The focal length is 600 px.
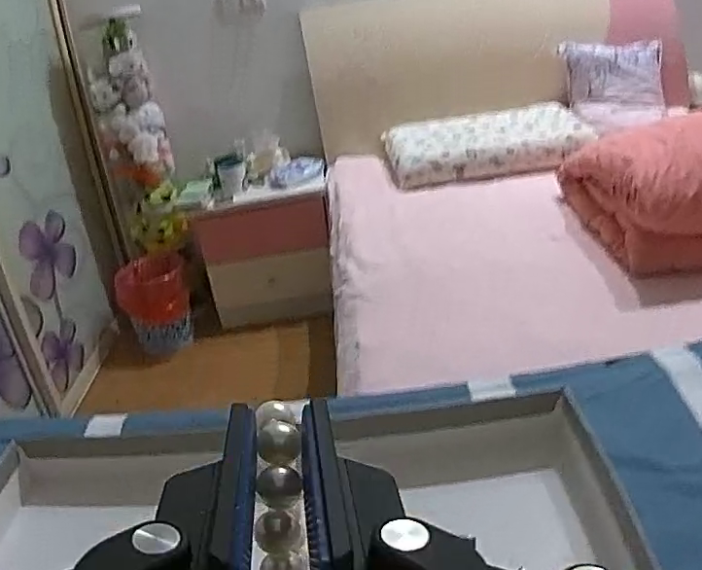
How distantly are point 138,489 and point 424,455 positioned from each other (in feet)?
0.532

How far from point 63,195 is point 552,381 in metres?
1.909

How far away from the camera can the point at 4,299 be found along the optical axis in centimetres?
146.2

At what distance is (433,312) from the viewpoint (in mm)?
1115

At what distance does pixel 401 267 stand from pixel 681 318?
60.5 cm

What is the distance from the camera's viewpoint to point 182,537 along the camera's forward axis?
0.079 metres

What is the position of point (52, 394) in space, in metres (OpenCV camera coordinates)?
(-0.868, 0.329, 1.587)

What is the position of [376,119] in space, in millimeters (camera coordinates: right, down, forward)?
(99, -589, 2090)

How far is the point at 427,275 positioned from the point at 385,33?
3.712ft

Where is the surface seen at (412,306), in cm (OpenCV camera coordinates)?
(11.9, 4.2, 115.2)

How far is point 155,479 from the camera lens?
31.7 centimetres

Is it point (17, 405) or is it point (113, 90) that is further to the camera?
point (113, 90)

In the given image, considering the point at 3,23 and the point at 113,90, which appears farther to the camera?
the point at 113,90

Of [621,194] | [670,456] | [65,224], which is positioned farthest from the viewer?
[65,224]

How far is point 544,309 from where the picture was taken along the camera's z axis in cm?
106.4

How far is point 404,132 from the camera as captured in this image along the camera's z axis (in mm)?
1987

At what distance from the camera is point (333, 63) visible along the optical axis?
202.3 cm

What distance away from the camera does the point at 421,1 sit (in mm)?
1952

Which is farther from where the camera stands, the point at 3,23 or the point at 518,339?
the point at 3,23

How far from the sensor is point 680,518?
243 millimetres

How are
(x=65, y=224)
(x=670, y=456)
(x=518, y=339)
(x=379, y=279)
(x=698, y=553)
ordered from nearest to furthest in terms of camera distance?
(x=698, y=553) → (x=670, y=456) → (x=518, y=339) → (x=379, y=279) → (x=65, y=224)

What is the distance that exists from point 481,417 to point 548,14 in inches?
80.97

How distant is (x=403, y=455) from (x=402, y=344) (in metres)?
0.732
